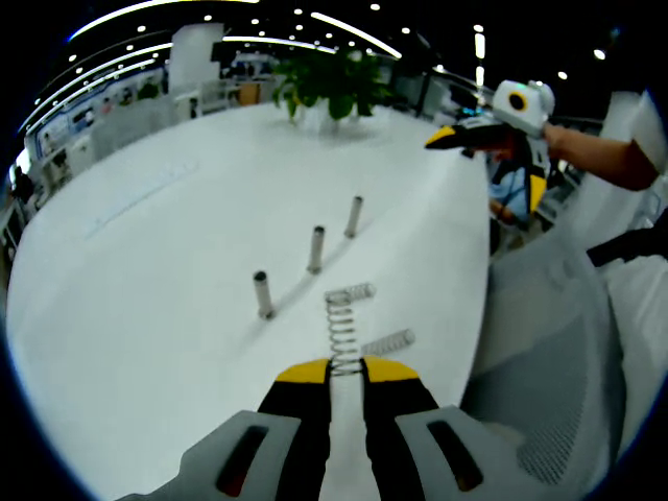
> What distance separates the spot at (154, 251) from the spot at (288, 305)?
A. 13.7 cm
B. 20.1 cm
B
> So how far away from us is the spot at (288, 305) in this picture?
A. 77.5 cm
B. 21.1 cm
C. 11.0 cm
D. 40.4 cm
B
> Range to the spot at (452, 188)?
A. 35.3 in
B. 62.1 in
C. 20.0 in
C
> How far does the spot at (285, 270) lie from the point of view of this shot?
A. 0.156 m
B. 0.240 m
B
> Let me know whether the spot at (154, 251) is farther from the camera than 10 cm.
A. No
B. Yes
B
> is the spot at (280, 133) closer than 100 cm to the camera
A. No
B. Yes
B
